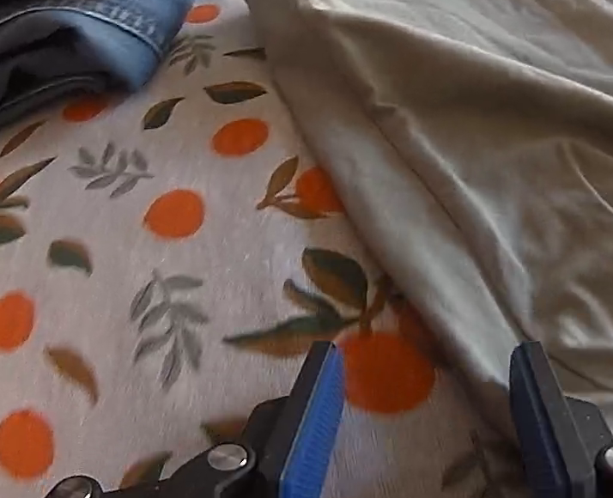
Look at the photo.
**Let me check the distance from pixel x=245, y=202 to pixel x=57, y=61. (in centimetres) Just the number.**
10.2

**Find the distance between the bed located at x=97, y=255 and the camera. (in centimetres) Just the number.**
16.1

